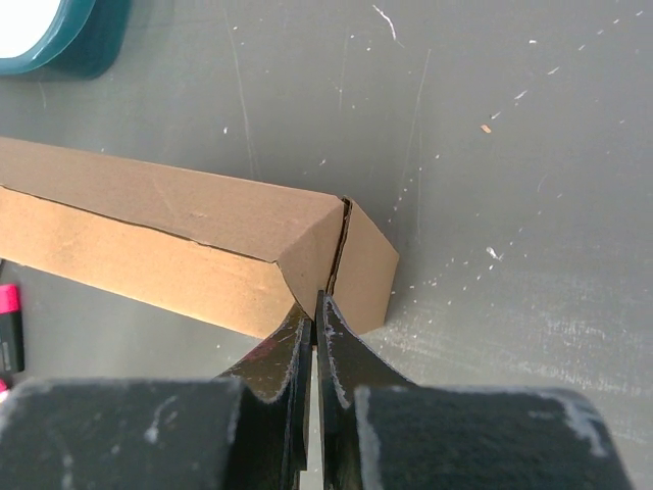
Q: Distance from camera to the spot at <79, 141>: does it exceed 0.6 m? Return a boolean.
A: false
Q: Distance from camera to the spot at <88, 184>: does it exceed 0.43 m? Return a boolean.
A: false
Q: Distance from camera to the spot at <91, 268>: does it exceed 0.09 m? Return a boolean.
A: true
Q: Distance from camera to the spot at <346, 238>: does it exceed 0.36 m? Return a boolean.
A: false
